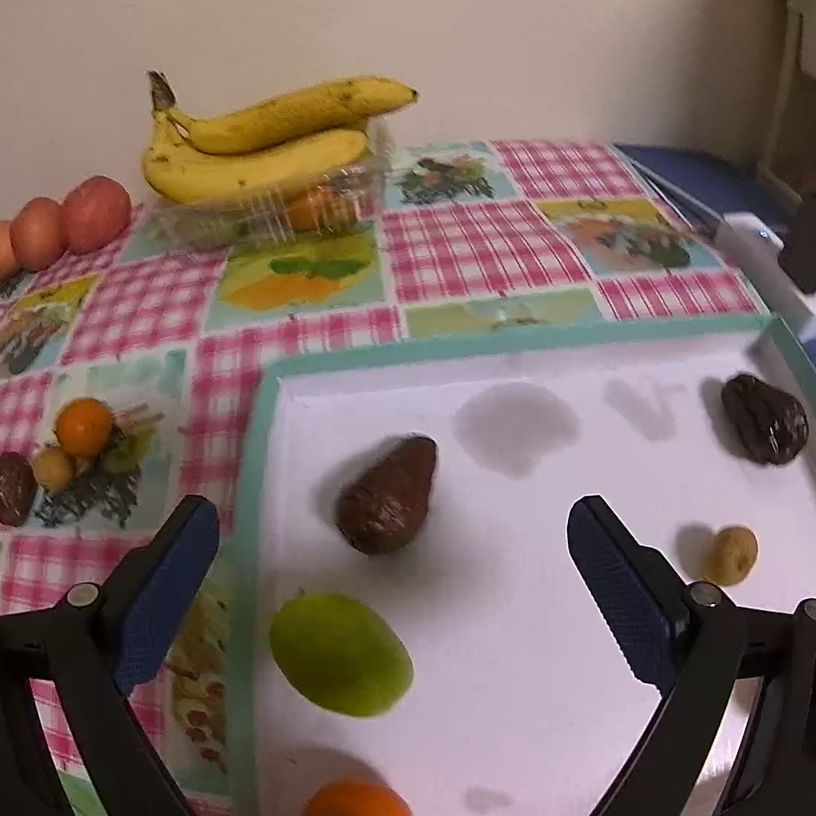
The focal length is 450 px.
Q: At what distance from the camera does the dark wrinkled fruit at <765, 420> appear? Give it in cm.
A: Close to 15.4 centimeters.
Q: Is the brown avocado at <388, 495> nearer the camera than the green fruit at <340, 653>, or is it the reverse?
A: Looks like the green fruit.
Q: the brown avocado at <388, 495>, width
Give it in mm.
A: Maybe 29 millimeters.
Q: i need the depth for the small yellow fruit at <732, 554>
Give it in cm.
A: The camera is 12.6 centimeters from the small yellow fruit at <732, 554>.
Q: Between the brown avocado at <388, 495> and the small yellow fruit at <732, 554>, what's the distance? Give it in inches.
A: I'd say 5.4 inches.
